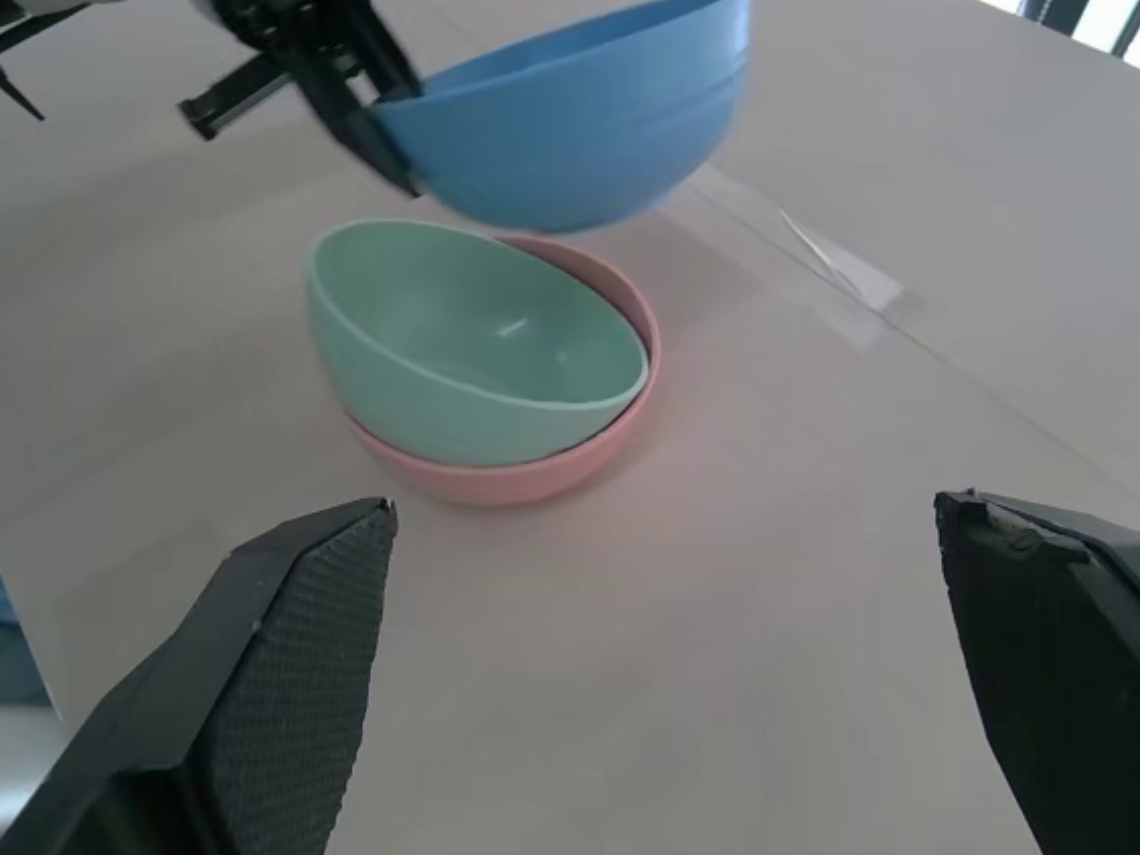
Edge to edge, the pale mint plastic green bowl located at (466, 349) spans eleven centimetres.
Weighing the pink bowl located at (519, 483) against the pale mint plastic green bowl located at (466, 349) for camera distance, the nearer is the pink bowl.
